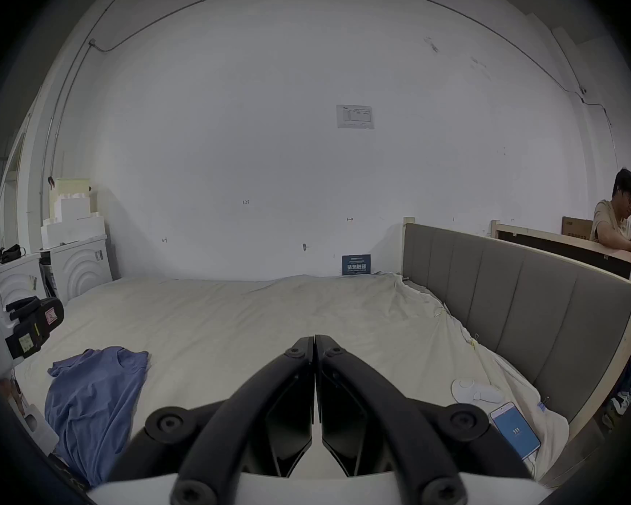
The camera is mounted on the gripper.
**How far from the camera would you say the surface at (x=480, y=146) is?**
Roughly 109.3 cm.

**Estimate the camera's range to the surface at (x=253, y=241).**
Roughly 121.6 cm.

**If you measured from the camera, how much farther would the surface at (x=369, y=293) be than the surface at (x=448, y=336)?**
Roughly 40.3 cm.

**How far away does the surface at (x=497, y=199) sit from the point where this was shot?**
Roughly 118.2 cm.

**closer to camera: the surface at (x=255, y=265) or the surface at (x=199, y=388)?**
The surface at (x=199, y=388).

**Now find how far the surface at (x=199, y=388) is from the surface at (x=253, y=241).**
Roughly 92.7 cm.

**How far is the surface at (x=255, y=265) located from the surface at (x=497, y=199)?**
Roughly 188.3 cm.

